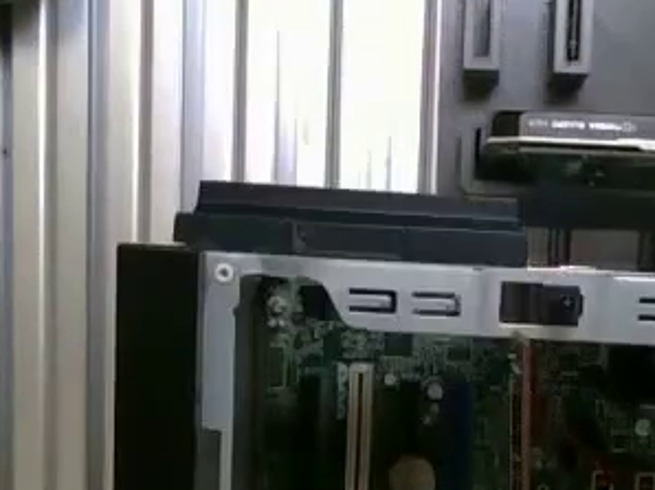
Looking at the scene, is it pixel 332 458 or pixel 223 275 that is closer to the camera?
pixel 223 275

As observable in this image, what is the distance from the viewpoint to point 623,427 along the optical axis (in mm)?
350

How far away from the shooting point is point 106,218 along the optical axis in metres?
0.39

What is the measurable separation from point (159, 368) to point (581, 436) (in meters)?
0.21

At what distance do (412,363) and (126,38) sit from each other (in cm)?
18.0

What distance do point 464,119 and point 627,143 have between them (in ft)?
0.29

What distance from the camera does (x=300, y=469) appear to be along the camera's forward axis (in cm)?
36.3

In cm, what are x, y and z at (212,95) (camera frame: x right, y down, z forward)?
(-4.7, -6.1, 38.4)

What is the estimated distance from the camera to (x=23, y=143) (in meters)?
0.39

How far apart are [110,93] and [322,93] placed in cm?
8.8

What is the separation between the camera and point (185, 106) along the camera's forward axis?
15.17 inches

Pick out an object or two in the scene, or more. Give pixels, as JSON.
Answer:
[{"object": "ram", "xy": [522, 482]}]

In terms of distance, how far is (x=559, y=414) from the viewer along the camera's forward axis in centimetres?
35.3

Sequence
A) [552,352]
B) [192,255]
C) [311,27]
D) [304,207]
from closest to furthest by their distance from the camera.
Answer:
[192,255], [304,207], [552,352], [311,27]

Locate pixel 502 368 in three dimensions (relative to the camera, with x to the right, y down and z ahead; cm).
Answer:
(7.3, 5.1, 35.7)

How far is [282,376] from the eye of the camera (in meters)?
0.37

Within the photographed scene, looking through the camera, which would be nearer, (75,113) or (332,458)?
(332,458)

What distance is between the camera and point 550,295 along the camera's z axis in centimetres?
20.2
